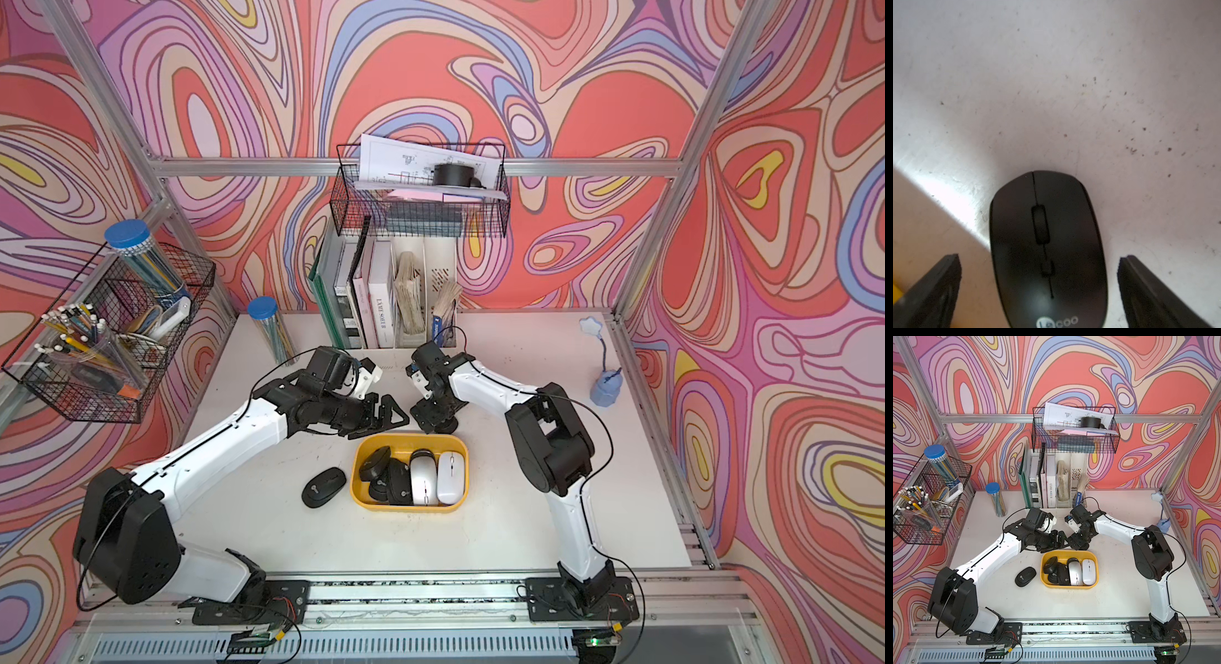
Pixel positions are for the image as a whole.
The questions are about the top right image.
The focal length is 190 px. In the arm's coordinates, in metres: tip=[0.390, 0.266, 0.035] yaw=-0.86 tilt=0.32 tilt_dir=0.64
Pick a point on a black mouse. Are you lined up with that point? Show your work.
Black mouse: pixel (1047, 247)
Going straight down, the gripper lands at: (1045, 267)
Error right in the picture ≈ 0.001 m
Error up in the picture ≈ 0.011 m
Picture right, in the arm's axes = (cos(yaw), sin(yaw)) = (cos(-0.86), sin(-0.86)) = (0.652, -0.758)
Picture up, in the arm's axes = (-sin(yaw), cos(yaw)) = (0.758, 0.652)
Move = error right × picture right + error up × picture up = 0.001 × (0.652, -0.758) + 0.011 × (0.758, 0.652) = (0.009, 0.006) m
Target = tip + move = (0.390, 0.266) + (0.009, 0.006) = (0.399, 0.272) m
Distance to move = √(0.009² + 0.006²) = 0.011 m
Lined up (within 0.02 m)? 0.011 < 0.02, so yes
